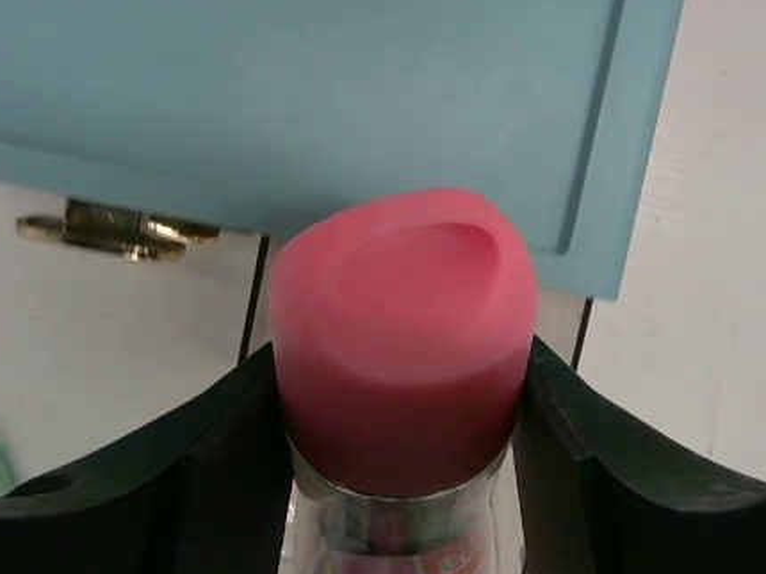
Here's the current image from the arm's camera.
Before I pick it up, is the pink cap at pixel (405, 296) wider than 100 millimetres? Nope
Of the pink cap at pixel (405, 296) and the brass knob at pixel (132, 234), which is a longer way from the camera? I think the brass knob.
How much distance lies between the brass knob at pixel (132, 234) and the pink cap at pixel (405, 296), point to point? 9.4 centimetres or so.
